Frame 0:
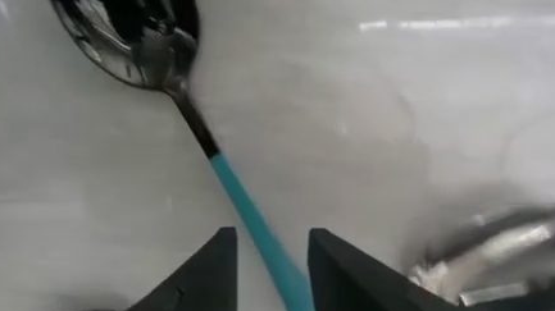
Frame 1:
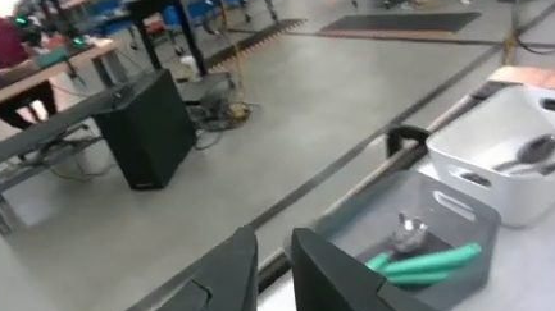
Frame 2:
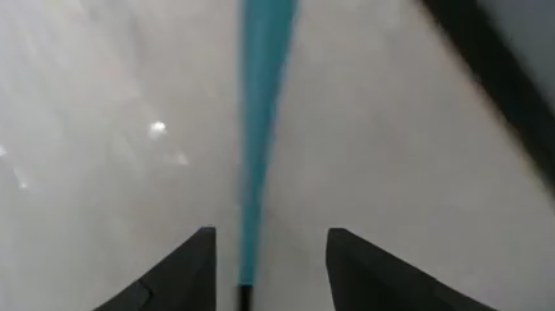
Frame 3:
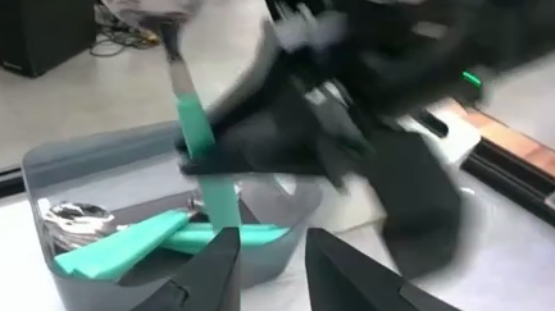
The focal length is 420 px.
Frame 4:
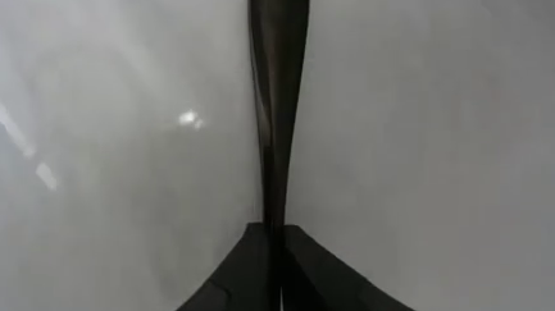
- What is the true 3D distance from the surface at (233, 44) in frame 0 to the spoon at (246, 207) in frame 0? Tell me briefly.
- Roughly 5.1 centimetres.
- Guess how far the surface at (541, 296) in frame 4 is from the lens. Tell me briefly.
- About 10.4 centimetres.
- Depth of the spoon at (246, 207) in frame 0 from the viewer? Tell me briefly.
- Roughly 13.4 centimetres.
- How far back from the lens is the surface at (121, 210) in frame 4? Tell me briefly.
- The camera is 8.0 centimetres from the surface at (121, 210) in frame 4.
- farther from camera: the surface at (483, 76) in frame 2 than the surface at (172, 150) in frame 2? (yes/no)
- Yes
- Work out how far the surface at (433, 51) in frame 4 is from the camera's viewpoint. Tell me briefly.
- It's roughly 9.5 centimetres from the lens.
